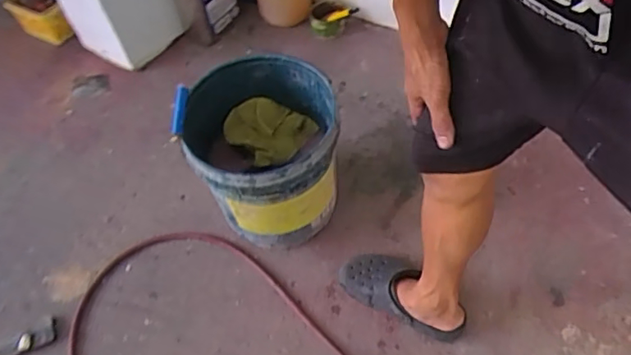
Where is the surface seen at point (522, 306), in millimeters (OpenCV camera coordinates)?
(426, 267, 1136)

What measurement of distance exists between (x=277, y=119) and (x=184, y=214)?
1.146ft

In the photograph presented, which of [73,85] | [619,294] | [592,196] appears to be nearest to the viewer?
[619,294]

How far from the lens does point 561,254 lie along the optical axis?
3.936ft

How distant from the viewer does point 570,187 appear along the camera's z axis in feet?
4.209

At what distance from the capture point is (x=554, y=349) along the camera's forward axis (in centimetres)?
107.0

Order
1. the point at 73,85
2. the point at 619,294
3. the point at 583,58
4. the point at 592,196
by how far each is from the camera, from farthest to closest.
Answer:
the point at 73,85, the point at 592,196, the point at 619,294, the point at 583,58

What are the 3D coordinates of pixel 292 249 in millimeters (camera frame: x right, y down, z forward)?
(-52, 161, 1240)

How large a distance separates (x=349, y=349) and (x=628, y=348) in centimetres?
53.5

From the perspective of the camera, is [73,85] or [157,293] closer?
[157,293]

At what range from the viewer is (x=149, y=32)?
5.411 ft

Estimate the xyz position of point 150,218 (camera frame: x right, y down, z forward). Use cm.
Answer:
(-40.9, 10.1, 137.4)

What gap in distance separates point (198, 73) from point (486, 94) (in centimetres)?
112.0

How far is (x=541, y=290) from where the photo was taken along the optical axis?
1.152 meters

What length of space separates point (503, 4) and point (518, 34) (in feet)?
0.118

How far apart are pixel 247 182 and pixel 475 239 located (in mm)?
409

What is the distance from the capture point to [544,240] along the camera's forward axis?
1224mm

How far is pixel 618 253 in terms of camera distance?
1.187m

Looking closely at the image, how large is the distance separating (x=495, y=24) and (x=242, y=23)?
123.4cm

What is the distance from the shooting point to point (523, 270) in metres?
1.184

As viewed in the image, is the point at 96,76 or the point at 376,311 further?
the point at 96,76

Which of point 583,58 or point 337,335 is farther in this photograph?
point 337,335

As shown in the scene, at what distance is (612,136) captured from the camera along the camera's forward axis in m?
0.595
